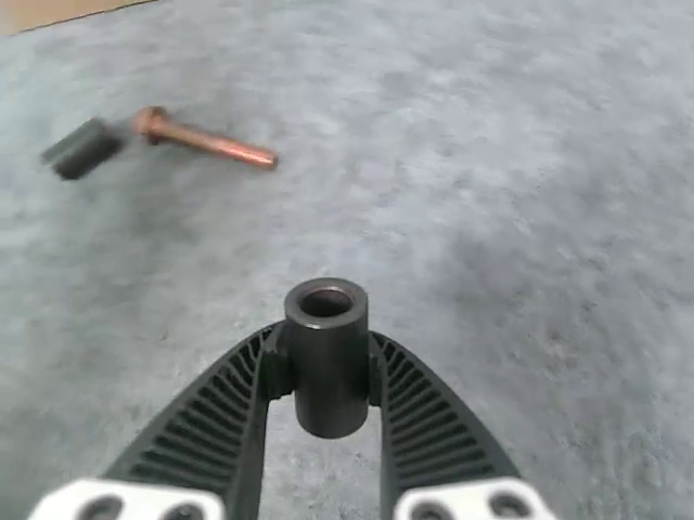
**Question:** From the camera, how far is the spot at pixel 252,131?
A. 26.2 cm
B. 52.9 cm
**Answer:** A

**Question:** From the camera, how far is the spot at pixel 390,363?
A. 11.6 cm
B. 6.0 cm
**Answer:** A

**Question:** From the camera, how far is the black sleeve @ 326,308?
A. 35.8 cm
B. 12.7 cm
C. 21.3 cm
**Answer:** B

**Question:** From the camera, how far is the spot at pixel 189,304?
A. 122.8 cm
B. 41.1 cm
C. 71.0 cm
D. 23.8 cm
**Answer:** D

**Question:** From the camera, how far is the spot at pixel 91,119?
A. 15.2 cm
B. 25.4 cm
**Answer:** B

**Question:** From the camera, how far is the spot at pixel 284,372?
A. 12.0 cm
B. 5.8 cm
C. 8.3 cm
**Answer:** A

